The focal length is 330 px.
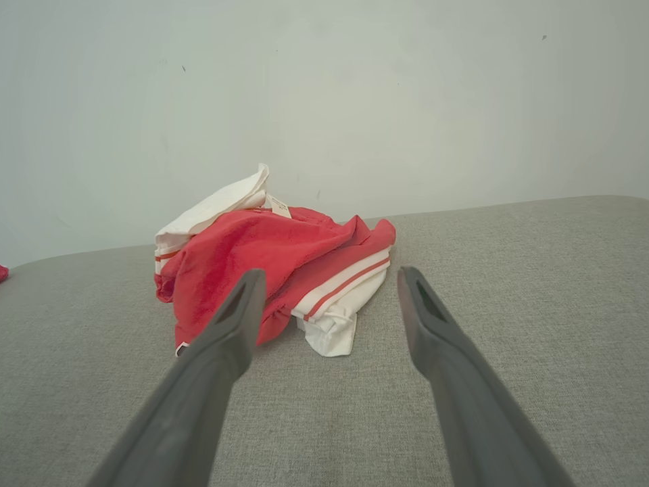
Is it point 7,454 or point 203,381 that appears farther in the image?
point 7,454

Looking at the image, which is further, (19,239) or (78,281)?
(19,239)

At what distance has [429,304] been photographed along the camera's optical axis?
0.092 meters

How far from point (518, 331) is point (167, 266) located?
0.265 metres

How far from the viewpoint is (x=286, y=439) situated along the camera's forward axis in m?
0.191

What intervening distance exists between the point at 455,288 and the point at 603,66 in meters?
0.494

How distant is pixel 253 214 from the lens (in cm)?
26.8

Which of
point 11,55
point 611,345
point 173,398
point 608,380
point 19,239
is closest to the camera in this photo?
point 173,398

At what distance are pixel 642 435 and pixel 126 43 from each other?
0.798 m

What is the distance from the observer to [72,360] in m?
0.290

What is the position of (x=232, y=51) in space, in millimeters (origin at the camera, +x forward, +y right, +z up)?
(570, -150, 314)

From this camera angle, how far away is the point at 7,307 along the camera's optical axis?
41.4 cm

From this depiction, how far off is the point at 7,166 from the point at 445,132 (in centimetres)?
89.2

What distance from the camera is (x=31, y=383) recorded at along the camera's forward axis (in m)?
0.273

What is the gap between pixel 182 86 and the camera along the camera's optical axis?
60.5 cm

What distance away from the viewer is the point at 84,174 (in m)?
0.702

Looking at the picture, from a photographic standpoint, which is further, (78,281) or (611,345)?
(78,281)

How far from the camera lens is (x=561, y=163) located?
1.821 feet

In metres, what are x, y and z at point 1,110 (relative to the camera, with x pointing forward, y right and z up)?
(0.670, -0.632, 0.261)

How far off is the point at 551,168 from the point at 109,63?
2.612 feet

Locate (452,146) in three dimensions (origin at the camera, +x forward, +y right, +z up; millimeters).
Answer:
(574, 224, 169)

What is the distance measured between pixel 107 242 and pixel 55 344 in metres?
0.512

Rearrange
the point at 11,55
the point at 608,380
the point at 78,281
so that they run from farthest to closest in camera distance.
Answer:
1. the point at 11,55
2. the point at 78,281
3. the point at 608,380
